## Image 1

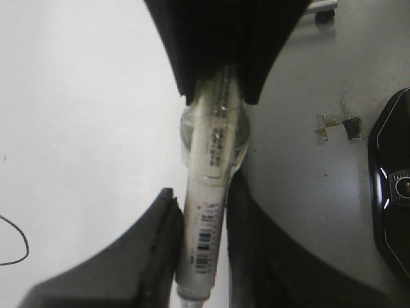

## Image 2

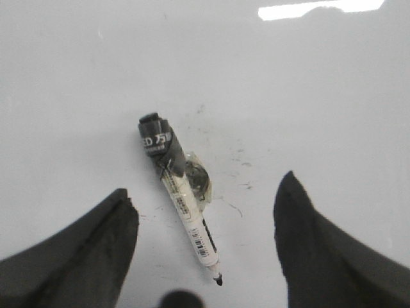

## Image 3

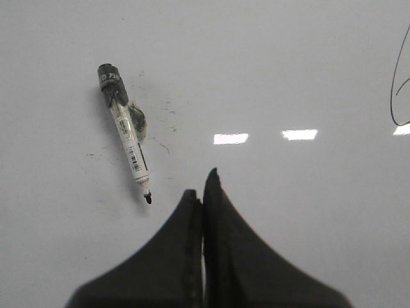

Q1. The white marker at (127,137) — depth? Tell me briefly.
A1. 29.6 cm or so.

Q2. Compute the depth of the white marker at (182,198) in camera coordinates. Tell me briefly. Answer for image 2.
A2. 20.8 cm, roughly.

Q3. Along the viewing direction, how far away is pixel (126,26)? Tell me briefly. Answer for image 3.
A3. 32.6 cm from the camera.

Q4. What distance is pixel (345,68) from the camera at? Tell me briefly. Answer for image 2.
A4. Around 19.6 cm.

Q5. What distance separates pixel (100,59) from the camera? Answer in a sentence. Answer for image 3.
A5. I'd say 32.3 cm.

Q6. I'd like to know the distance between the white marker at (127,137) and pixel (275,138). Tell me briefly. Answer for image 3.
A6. Just about 14.9 cm.

